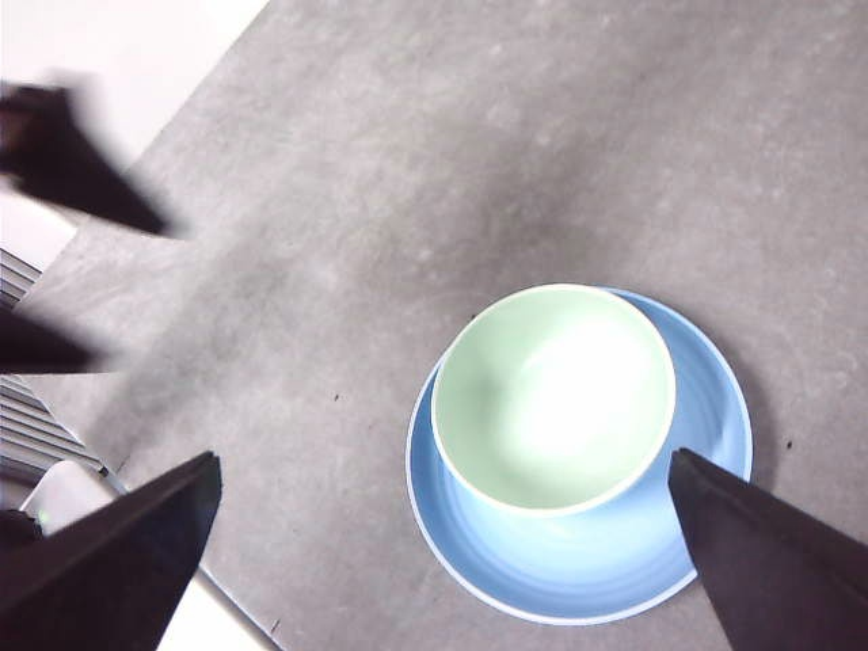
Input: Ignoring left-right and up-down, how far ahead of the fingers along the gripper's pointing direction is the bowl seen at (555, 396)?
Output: 245 mm
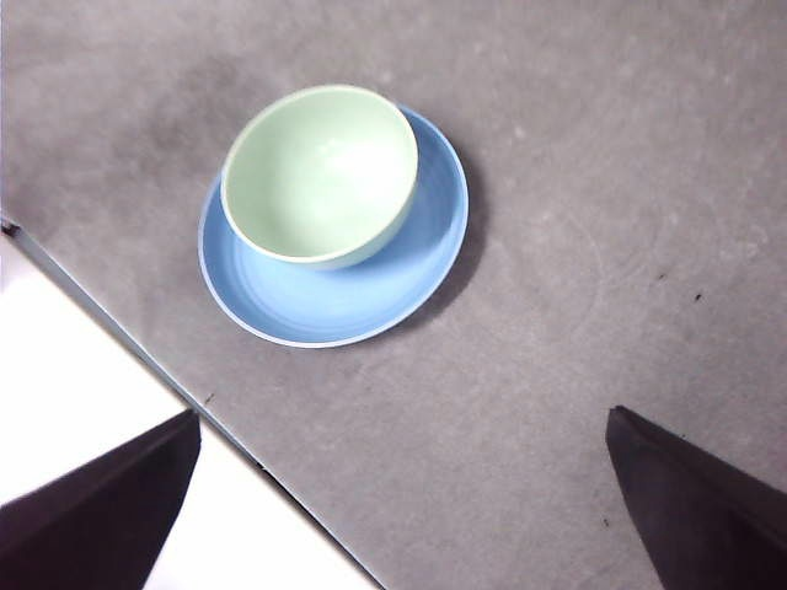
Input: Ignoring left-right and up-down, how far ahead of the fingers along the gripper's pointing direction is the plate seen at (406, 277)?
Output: 259 mm
